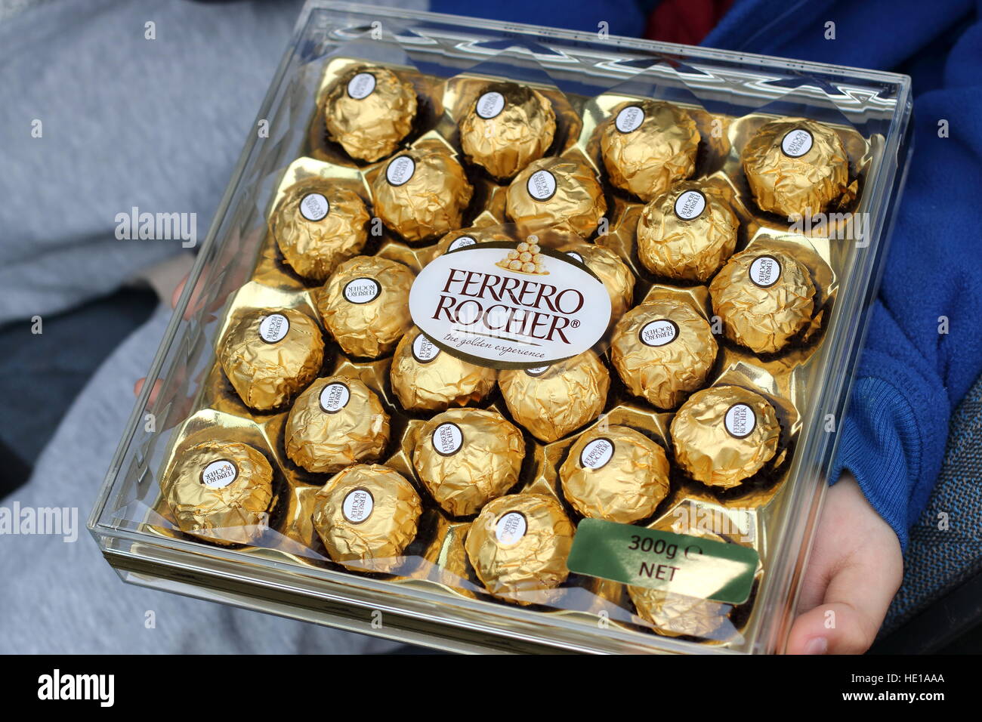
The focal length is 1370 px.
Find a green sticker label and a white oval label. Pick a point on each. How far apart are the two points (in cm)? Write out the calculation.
Green sticker label: at (663, 560), depth: about 35.8 cm
White oval label: at (510, 307), depth: about 39.5 cm
Difference across the image: about 7.9 cm
Depth difference = 39.5 - 35.8 = 3.7 cm
Distance = sqrt(difference across the image^2 + depth difference^2) = sqrt(7.9^2 + 3.7^2) = 8.7 cm
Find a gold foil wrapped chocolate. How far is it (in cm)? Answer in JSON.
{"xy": [467, 458], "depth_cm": 37.7}
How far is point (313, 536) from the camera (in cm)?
38.2
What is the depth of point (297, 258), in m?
0.422
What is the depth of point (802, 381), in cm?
38.3
